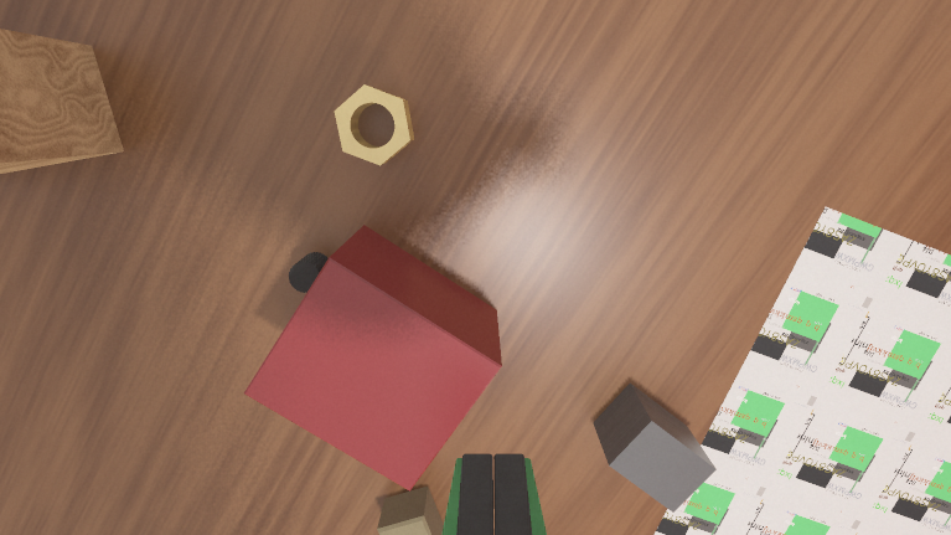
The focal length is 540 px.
- the move, not forward, that aims the claw at the cap, in mm? Positive means right and up.
= [-89, 4]
- In this image, how far are the gripper's fingertips from the nut, in mm?
= 180
- How far must the end effector move forward until its tips are level with the cap, in mm?
= 145
- the depth at pixel (505, 106), in mm?
= 263
- In the gripper's own frame, what is the left/right and up/down move toward the block near (411, 514), in mm? Use signs: + is right and up.
= [-41, -129]
- Tell me whether pixel (282, 396) is left or right of the end effector.
= left
- Is the sheet of paper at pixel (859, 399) still farther away than 70 millimetres along the line the tool tip is pointing?
= yep
